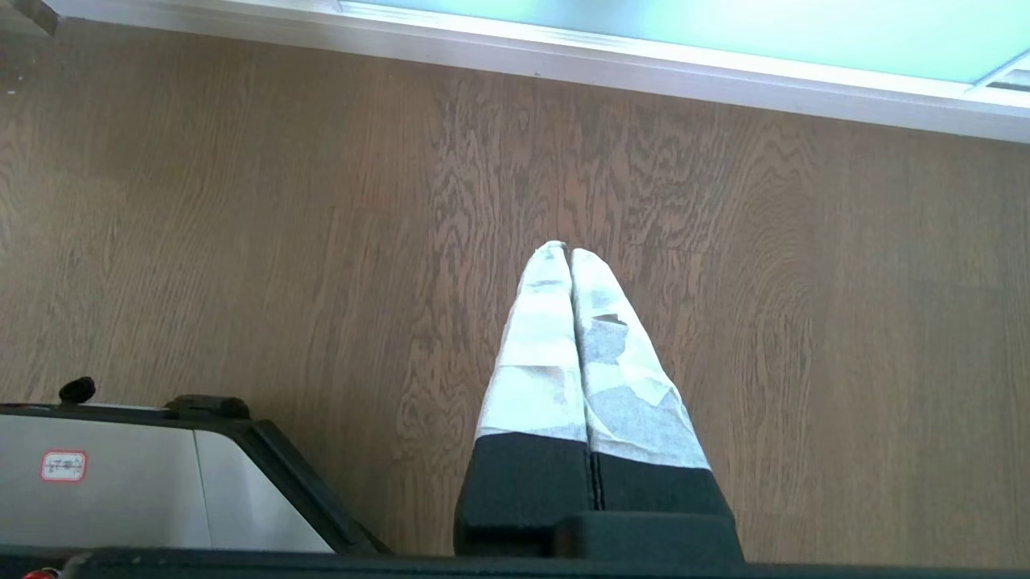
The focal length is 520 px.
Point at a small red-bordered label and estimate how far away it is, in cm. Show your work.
Location: (62, 469)
Edges: (41, 465), (86, 467)
Apparent size = √((86 - 41)² + (467 - 465)²) = 45 px
Real size ≈ 3.3 cm
Distance from the camera = focal length × real size / apparent size = 520 × 3.3 / 45 = 38.1 cm
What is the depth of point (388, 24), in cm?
67.2
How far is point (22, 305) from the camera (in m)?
0.654
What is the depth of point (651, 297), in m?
0.695
